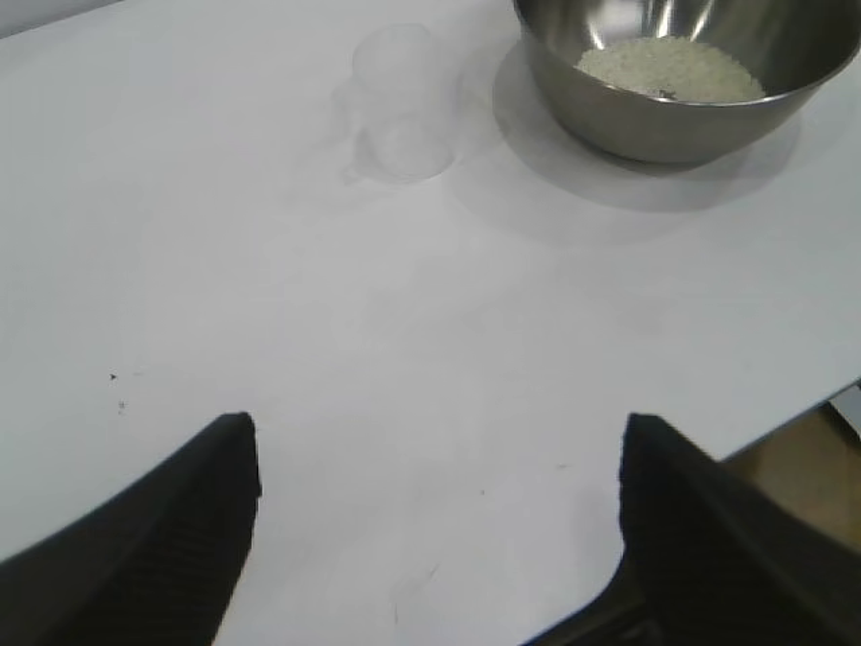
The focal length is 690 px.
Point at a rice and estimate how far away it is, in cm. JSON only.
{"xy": [670, 67], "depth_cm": 49.7}
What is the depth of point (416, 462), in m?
0.352
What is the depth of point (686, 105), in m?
0.364
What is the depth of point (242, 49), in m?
0.537
